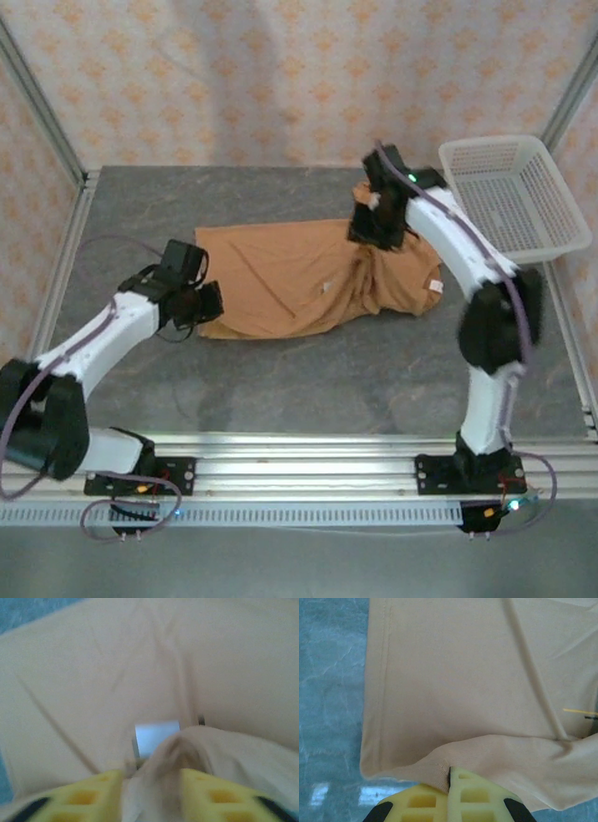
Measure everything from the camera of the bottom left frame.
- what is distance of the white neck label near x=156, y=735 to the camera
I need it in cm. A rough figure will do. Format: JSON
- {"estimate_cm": 24}
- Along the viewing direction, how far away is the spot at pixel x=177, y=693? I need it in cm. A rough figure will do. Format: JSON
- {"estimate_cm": 23}
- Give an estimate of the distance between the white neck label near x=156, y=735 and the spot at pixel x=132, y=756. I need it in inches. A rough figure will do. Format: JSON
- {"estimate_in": 2}
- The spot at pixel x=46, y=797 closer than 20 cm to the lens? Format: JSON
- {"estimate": true}
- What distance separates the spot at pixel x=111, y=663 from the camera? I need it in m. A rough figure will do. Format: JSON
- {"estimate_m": 0.24}
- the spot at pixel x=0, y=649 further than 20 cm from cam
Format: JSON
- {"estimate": true}
